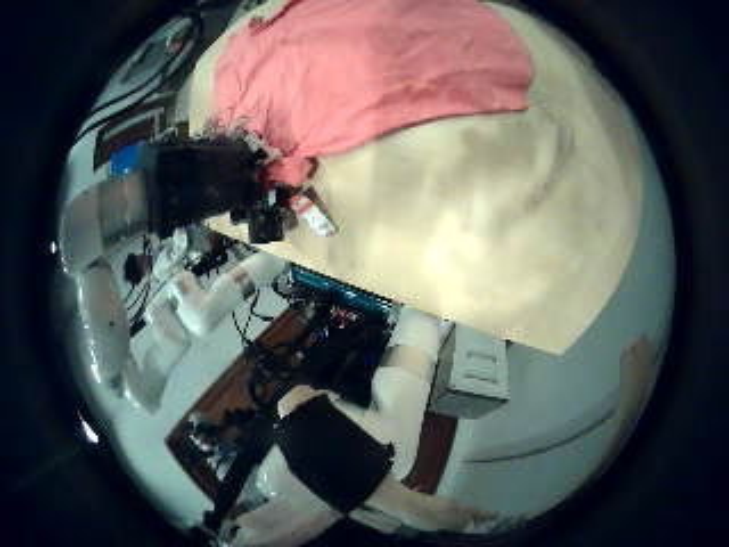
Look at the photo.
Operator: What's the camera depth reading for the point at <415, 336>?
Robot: around 27.8 centimetres
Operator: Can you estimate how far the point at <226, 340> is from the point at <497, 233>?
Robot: around 204.6 centimetres
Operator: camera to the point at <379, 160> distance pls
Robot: around 20.8 centimetres
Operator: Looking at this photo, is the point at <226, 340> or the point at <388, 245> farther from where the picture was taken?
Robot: the point at <226, 340>
